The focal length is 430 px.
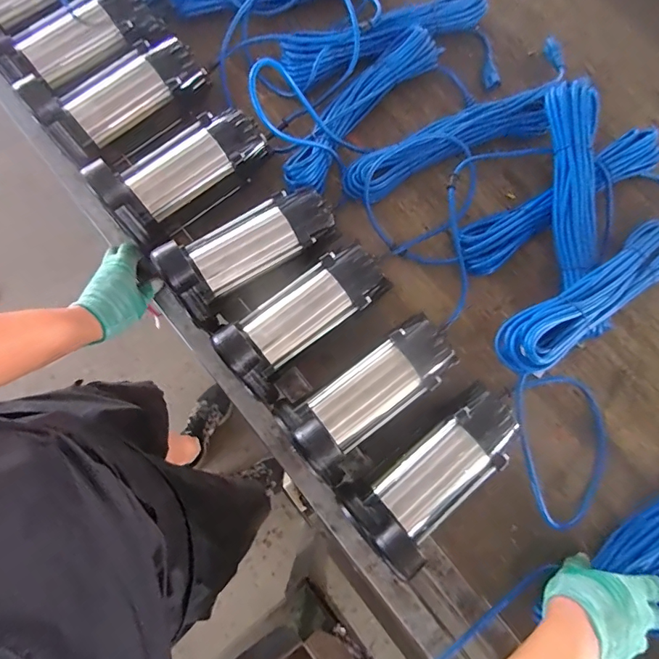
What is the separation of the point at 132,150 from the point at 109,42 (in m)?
0.154

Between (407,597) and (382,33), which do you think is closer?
(407,597)

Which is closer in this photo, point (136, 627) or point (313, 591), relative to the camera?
point (136, 627)

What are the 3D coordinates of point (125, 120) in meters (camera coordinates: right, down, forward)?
(-0.292, -0.300, 0.610)

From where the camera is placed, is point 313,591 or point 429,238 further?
point 313,591

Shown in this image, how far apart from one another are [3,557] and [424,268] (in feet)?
1.822

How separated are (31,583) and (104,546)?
97mm

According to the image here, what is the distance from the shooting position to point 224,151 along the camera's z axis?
1.961 feet

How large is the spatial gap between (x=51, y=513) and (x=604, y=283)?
2.102 ft

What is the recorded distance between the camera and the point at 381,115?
688 millimetres

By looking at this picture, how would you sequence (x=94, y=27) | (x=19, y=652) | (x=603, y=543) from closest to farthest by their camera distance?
(x=19, y=652), (x=603, y=543), (x=94, y=27)

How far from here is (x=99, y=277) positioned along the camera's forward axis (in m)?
0.550

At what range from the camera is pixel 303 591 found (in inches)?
27.50

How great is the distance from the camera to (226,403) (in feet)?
4.324

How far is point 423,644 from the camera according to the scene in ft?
1.797

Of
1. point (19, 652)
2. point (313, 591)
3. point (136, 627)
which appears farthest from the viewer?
point (313, 591)

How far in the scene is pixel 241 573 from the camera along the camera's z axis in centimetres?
124.1

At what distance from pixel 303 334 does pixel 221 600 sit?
1061 mm

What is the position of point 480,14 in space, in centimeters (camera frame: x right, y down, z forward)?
(24.3, -50.8, 68.6)

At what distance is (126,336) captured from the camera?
4.641 feet

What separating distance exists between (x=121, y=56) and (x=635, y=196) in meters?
0.806

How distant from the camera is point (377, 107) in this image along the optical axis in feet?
2.233

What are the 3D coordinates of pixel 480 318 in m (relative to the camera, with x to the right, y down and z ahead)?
(0.226, -0.016, 0.634)
